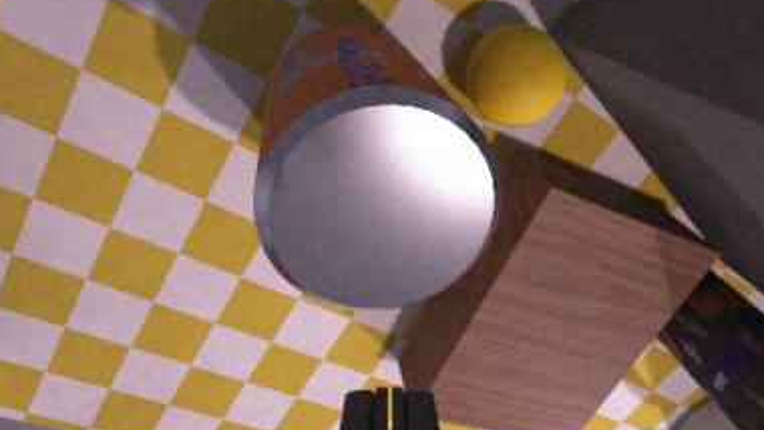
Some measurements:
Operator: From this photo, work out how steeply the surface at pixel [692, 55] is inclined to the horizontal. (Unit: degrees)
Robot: 90
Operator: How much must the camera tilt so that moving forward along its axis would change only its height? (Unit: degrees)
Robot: 29
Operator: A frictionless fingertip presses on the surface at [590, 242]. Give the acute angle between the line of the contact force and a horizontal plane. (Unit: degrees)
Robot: 90
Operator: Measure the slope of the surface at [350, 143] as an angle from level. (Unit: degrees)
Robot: 0
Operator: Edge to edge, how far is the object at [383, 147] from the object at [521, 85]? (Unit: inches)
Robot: 0.6
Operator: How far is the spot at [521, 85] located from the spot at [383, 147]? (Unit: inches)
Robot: 3.7
